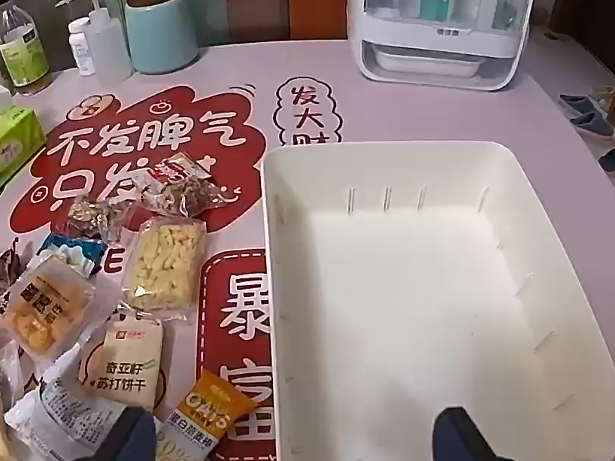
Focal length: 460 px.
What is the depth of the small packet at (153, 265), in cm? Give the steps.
Real size ≈ 6.6 cm
Edge pixels: (128, 263), (199, 271)
Size in the image = √((199 - 128)² + (271 - 263)²) = 71 px
Distance = focal length · real size / size in the image = 460 · 6.6 / 71 = 42.8 cm
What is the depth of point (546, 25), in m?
2.499
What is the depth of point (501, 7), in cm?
49.3
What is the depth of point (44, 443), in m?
0.282
